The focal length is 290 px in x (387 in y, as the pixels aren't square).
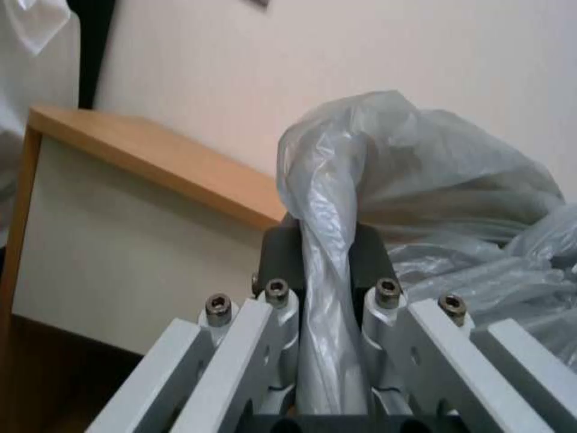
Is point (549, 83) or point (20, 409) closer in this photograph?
point (20, 409)

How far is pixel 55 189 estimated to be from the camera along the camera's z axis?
0.848 ft

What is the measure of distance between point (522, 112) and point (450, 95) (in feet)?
0.599

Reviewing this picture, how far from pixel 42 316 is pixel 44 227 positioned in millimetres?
65

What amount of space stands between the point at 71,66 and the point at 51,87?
7.6 cm

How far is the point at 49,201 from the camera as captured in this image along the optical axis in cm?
26.0

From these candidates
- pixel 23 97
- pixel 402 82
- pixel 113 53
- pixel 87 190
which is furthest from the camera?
pixel 402 82

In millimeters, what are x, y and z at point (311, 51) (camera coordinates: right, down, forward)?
(45, -243, 576)

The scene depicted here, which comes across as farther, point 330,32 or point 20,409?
point 330,32

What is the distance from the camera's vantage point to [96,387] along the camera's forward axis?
19.98 inches

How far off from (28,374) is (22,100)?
235 mm

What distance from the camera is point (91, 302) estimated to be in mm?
277

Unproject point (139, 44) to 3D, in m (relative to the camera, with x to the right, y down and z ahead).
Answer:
(-0.271, -0.234, 0.529)

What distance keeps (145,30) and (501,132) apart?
76.2 centimetres

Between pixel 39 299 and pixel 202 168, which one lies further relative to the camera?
pixel 202 168

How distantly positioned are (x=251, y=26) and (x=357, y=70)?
219mm

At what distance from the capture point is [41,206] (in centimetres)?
26.0

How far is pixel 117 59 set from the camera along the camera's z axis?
1.733 ft

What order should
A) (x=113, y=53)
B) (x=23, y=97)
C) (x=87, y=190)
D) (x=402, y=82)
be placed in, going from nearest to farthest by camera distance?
(x=87, y=190)
(x=23, y=97)
(x=113, y=53)
(x=402, y=82)

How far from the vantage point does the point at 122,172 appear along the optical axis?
10.32 inches

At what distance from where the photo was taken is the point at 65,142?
9.89 inches

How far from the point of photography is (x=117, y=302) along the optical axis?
28.1 centimetres

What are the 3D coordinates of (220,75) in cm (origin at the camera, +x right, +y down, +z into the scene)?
(-12.9, -20.1, 55.8)
